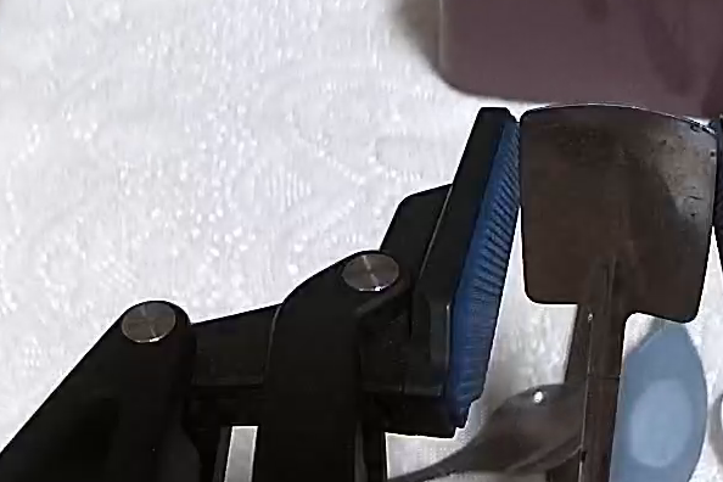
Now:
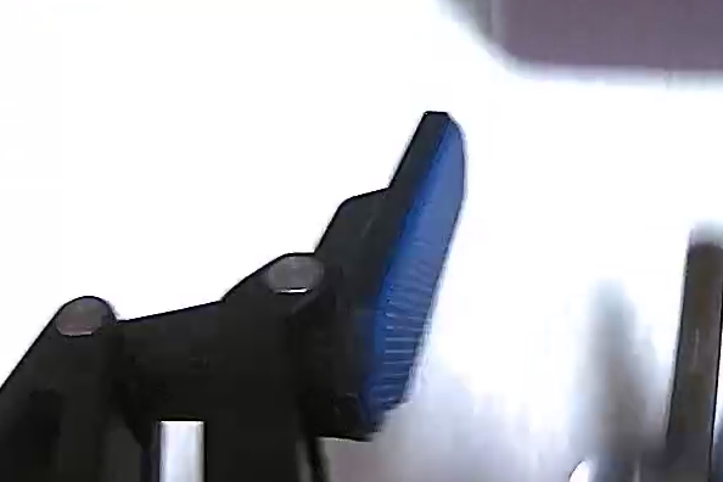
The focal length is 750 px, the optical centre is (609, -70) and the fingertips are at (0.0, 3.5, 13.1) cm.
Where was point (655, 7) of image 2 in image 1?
[577, 43]
